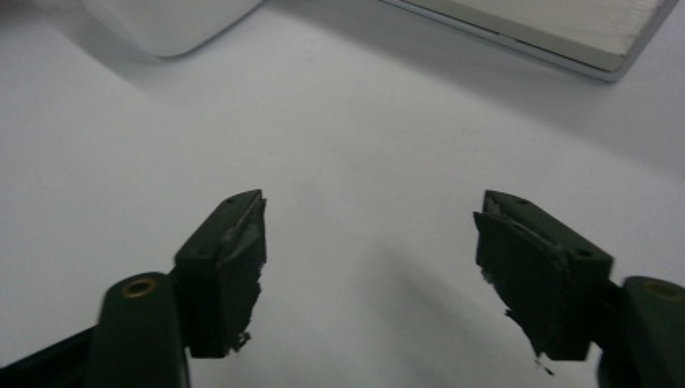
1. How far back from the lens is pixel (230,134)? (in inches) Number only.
7.4
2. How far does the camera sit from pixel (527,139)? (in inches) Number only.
6.5
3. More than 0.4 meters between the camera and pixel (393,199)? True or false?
False.
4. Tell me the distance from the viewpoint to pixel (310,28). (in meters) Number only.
0.230
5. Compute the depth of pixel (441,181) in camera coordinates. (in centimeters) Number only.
15.9
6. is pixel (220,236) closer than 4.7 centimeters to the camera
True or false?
False.
